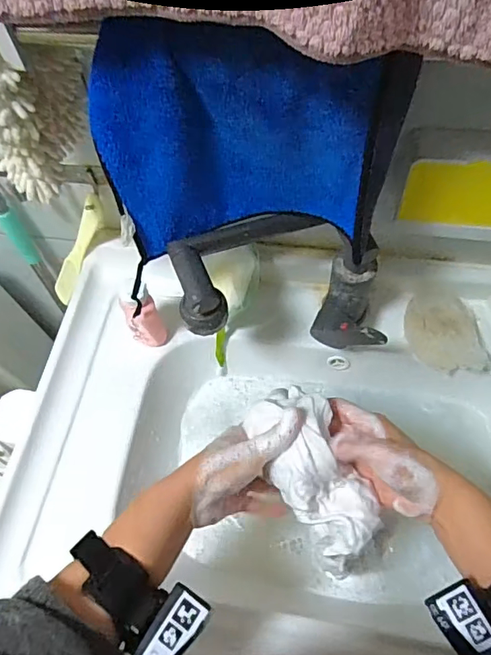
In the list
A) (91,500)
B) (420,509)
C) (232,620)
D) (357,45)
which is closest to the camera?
(357,45)

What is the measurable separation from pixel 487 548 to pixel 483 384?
298mm

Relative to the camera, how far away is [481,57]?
270mm

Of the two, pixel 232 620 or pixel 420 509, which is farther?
pixel 232 620

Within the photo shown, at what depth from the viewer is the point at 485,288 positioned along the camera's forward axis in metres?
0.63

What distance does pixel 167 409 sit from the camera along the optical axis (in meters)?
0.63

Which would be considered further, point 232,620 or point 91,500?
point 91,500

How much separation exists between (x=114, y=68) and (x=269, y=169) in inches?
5.64

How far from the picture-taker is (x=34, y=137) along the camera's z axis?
0.39 m

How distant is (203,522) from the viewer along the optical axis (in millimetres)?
407

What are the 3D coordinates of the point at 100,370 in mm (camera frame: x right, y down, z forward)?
(-184, 55, 627)

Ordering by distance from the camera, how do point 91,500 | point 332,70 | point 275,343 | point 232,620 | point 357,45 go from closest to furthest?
1. point 357,45
2. point 332,70
3. point 232,620
4. point 91,500
5. point 275,343

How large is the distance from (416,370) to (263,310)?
8.80 inches

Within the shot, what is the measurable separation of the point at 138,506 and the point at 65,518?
221 millimetres

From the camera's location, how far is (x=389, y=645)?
0.44 meters

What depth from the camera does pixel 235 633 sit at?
0.46 metres

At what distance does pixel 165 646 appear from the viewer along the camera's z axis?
336 mm

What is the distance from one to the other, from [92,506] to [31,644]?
0.29 metres

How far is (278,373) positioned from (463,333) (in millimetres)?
243

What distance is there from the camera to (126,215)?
1.413 feet

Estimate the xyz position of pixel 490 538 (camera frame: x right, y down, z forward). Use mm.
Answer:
(187, 161, 376)

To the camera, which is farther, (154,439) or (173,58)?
(154,439)

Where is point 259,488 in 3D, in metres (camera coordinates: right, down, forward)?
(0.014, 0.157, 0.479)
